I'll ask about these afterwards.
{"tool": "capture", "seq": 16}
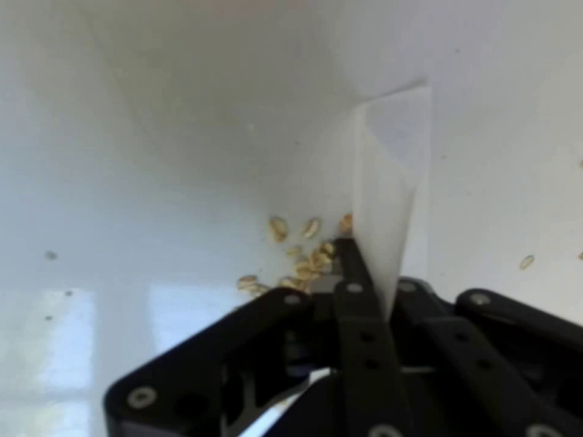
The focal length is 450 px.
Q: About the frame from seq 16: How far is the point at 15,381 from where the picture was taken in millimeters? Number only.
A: 142
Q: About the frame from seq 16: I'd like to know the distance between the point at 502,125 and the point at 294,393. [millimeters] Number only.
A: 140
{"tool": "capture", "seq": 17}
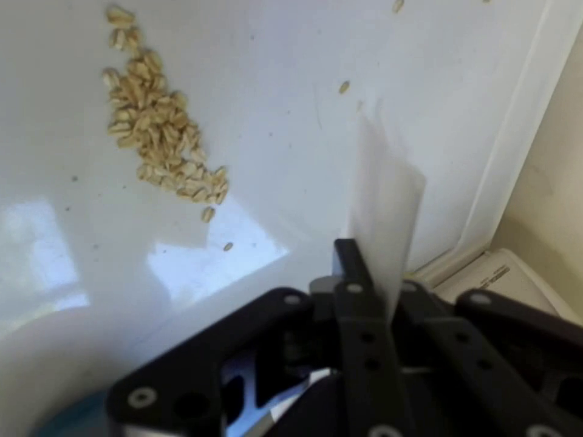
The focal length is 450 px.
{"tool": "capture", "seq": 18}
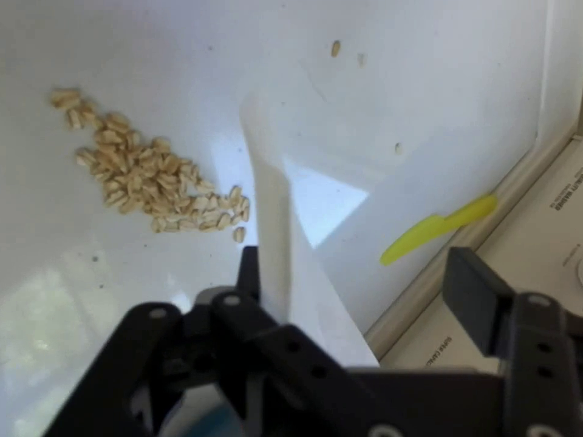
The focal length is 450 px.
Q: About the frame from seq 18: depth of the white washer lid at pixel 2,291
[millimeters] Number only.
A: 166
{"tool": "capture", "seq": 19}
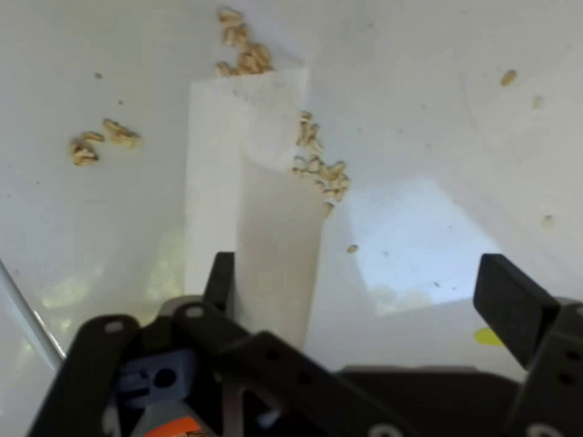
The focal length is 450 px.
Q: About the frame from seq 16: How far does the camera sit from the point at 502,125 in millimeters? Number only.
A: 189
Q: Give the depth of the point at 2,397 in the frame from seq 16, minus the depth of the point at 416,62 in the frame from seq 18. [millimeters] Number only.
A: -134
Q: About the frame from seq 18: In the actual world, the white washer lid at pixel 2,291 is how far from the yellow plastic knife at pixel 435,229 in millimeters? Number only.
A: 320
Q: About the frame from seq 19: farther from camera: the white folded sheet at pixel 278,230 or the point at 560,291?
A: point at 560,291
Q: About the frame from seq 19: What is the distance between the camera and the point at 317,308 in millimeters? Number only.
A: 277
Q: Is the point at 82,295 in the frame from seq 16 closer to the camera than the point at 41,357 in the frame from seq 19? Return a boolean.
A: True
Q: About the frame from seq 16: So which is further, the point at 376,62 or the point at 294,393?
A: point at 376,62
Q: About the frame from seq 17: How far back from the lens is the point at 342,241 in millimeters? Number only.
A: 164
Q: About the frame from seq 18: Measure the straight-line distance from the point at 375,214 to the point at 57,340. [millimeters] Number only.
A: 210
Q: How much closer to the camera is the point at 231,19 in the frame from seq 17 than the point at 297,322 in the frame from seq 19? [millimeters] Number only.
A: 88
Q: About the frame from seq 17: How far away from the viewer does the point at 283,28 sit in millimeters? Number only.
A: 210
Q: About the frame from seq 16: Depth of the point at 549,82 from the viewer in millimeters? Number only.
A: 191
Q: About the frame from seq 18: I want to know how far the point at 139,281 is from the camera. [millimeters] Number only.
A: 205
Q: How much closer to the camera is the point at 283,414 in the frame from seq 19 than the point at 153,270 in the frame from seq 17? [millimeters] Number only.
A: 154
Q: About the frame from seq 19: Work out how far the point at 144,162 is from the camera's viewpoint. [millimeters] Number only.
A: 218
